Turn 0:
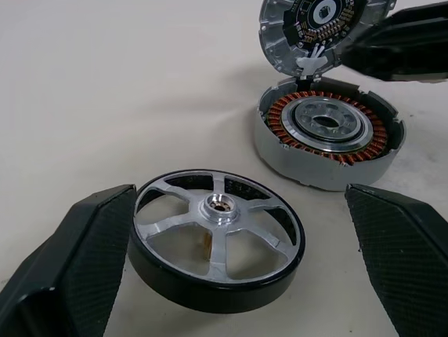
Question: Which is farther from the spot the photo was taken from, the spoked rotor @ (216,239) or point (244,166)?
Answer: point (244,166)

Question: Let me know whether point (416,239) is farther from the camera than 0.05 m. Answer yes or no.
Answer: yes

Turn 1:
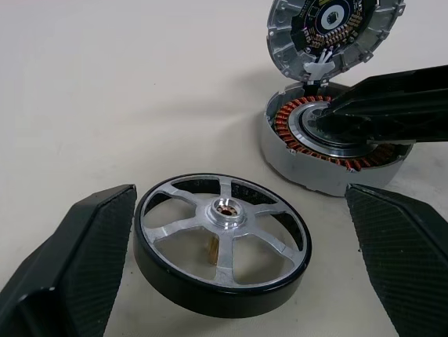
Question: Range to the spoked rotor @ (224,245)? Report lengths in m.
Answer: 0.129 m

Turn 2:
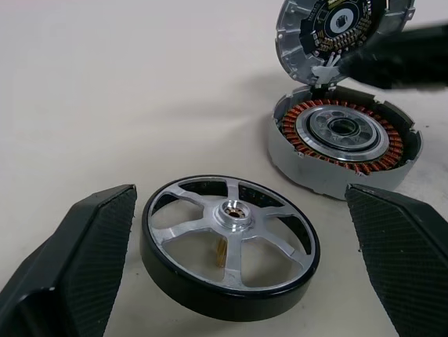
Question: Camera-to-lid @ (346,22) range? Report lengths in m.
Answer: 0.191 m

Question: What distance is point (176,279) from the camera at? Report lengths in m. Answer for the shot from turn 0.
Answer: 0.109 m

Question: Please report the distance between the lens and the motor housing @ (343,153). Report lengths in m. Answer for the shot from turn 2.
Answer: 0.189 m

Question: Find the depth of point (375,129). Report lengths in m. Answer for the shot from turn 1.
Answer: 0.175 m

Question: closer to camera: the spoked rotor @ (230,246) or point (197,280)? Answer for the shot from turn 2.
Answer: point (197,280)

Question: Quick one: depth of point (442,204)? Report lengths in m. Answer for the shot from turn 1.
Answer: 0.187 m

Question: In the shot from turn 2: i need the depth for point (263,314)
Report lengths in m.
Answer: 0.115 m

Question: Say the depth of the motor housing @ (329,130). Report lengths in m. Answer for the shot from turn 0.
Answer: 0.195 m

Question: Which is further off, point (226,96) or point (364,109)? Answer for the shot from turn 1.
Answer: point (226,96)

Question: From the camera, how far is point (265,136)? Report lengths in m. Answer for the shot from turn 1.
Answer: 0.198 m

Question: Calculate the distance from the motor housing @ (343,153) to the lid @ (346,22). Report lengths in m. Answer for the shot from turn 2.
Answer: 0.081 m

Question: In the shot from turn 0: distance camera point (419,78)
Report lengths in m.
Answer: 0.164 m

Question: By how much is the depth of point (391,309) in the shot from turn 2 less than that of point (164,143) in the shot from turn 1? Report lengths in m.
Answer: 0.126 m

